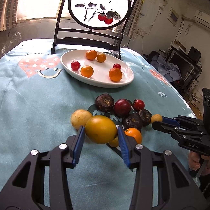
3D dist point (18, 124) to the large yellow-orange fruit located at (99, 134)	5.9 inches.
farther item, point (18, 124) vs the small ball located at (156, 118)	The small ball located at (156, 118).
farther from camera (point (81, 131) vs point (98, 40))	Point (98, 40).
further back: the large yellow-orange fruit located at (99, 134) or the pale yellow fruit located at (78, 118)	The pale yellow fruit.
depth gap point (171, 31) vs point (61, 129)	33.1 inches.
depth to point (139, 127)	7.7 inches.
